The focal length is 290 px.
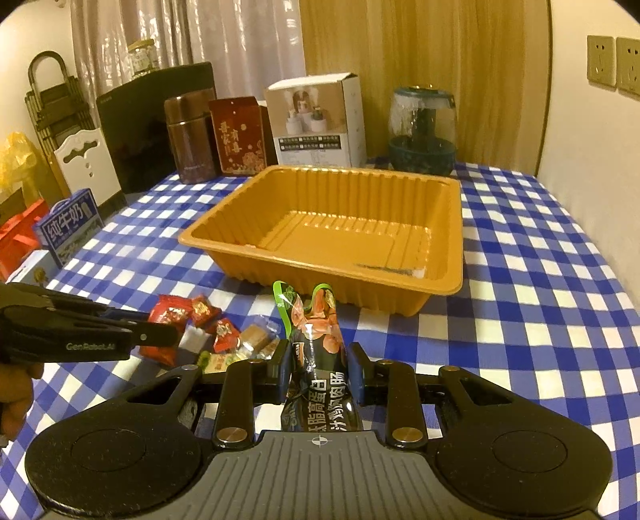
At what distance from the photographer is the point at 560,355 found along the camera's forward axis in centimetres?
20.4

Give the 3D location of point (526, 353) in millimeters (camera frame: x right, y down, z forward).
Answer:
(185, 69, 215)

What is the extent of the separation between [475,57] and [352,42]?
9.54 inches

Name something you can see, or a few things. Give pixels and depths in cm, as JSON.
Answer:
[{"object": "milk carton", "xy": [66, 228], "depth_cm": 66.9}, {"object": "black-and-green sausage packet", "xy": [318, 344], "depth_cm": 13.3}]

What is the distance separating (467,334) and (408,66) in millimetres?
503

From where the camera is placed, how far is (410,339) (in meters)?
0.25

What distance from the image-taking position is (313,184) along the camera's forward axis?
1.355 feet

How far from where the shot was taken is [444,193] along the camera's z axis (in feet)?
1.11

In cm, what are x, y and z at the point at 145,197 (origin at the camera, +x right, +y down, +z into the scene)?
(-38.1, -17.4, 56.2)

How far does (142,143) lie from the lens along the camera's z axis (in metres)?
0.75

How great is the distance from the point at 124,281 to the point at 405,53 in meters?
0.62

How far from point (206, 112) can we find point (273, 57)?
3.320 feet

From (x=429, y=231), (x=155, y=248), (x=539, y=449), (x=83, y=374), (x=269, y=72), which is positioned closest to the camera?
(x=539, y=449)

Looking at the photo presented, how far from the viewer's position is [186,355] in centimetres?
24.1

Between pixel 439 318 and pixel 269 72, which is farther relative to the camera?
pixel 269 72

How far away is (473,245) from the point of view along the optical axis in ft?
1.12

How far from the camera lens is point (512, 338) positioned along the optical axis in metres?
0.23

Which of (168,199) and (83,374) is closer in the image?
(83,374)
